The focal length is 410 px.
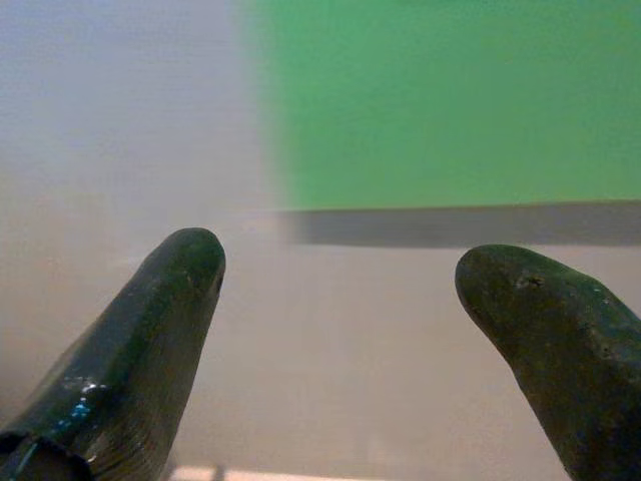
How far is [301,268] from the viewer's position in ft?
0.972

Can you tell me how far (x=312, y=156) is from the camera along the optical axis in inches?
9.24

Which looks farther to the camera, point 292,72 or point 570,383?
point 292,72

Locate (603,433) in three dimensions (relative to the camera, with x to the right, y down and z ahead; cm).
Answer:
(4.2, 2.9, 6.0)

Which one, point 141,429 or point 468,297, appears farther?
point 468,297

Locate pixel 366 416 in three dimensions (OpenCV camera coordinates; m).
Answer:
(0.048, 0.190, 0.426)

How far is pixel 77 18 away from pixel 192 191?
10.8cm

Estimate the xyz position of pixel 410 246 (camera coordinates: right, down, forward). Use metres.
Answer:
(0.060, 0.007, 0.274)

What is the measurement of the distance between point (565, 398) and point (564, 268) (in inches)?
0.91

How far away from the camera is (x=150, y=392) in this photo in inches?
2.42

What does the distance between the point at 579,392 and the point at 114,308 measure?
0.076 metres

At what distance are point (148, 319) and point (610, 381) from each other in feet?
0.227

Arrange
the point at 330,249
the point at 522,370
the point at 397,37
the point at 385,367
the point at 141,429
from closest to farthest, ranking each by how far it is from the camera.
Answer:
the point at 141,429 → the point at 522,370 → the point at 397,37 → the point at 330,249 → the point at 385,367

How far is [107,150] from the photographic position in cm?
25.3

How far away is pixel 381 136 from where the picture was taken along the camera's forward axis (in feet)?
0.732

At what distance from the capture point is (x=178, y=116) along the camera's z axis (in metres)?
0.232

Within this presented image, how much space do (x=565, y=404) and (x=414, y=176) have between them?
180 millimetres

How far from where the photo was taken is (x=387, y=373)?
37.0cm

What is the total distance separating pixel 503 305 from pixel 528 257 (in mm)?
11

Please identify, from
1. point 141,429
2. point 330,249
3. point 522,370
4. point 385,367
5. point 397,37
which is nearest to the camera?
point 141,429

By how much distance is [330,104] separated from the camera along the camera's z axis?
214 millimetres

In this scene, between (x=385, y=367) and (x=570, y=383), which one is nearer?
(x=570, y=383)

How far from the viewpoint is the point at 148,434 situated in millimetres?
62
